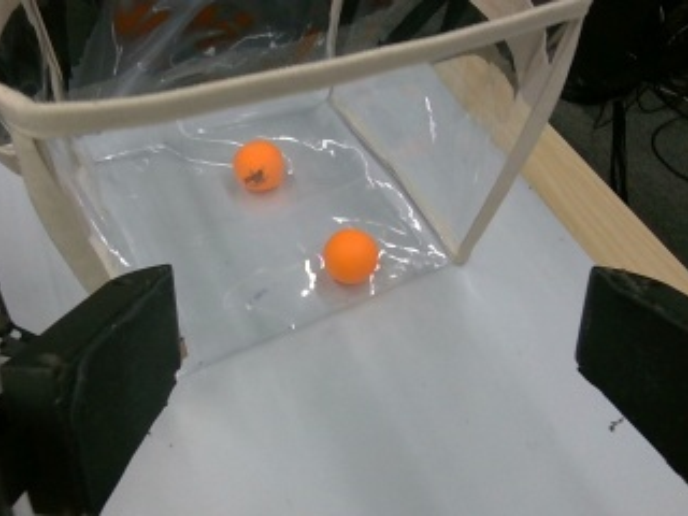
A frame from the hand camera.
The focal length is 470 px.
**Question:** Which is nearer in depth, the bag or the balls? Answer in a sentence.
**Answer:** Looking at the bag and the balls, what sits nearer the lens is the bag.

**Question:** How wide does the hand have to open to take one of the balls? I need it in centimetres. Answer in a sentence.
**Answer:** The breadth of the balls is about 4.3 cm.

